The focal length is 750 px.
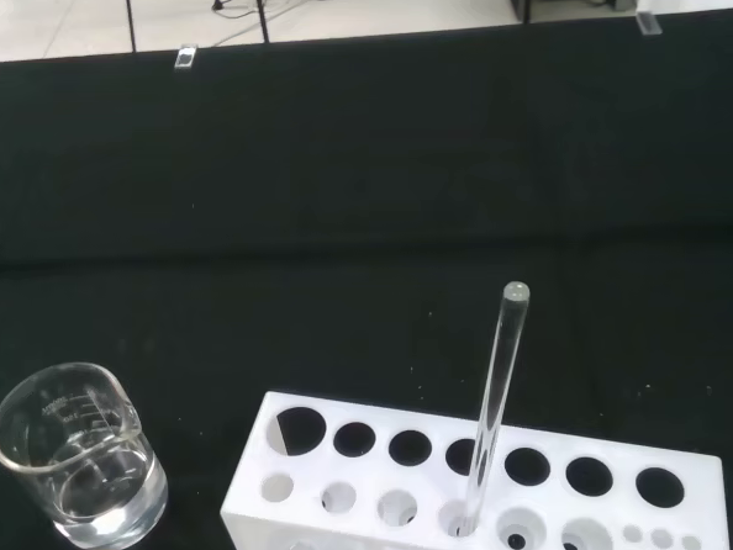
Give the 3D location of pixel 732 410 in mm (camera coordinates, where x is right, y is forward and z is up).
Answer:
(228, 472, -85)

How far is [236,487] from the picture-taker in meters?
0.36

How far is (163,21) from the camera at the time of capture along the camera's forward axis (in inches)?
95.49

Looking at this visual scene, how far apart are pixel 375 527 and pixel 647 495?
5.09 inches

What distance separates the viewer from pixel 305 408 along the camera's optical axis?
39.8 centimetres

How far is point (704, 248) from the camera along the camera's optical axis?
0.57 m

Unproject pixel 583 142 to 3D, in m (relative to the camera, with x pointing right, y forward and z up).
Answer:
(0.192, 0.672, 0.118)

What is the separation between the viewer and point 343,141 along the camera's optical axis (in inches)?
27.53

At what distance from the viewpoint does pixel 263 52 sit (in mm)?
823

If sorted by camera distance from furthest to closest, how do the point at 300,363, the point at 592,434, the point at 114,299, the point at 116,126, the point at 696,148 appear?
the point at 116,126 → the point at 696,148 → the point at 114,299 → the point at 300,363 → the point at 592,434

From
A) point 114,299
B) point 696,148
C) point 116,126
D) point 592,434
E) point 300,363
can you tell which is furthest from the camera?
point 116,126

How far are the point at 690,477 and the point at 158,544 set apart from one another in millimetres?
290

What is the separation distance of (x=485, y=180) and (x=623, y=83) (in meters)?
0.20

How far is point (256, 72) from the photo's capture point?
0.80m

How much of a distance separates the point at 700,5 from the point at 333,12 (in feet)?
4.12

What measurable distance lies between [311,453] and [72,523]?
0.479ft

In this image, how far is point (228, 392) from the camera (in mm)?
510

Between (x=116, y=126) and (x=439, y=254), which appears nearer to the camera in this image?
(x=439, y=254)

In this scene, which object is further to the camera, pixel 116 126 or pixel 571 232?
pixel 116 126

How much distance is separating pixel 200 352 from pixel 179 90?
354mm

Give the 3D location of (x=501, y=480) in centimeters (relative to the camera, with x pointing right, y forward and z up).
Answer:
(6.3, 35.4, -9.7)

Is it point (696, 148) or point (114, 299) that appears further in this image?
point (696, 148)

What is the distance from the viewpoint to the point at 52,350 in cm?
54.8
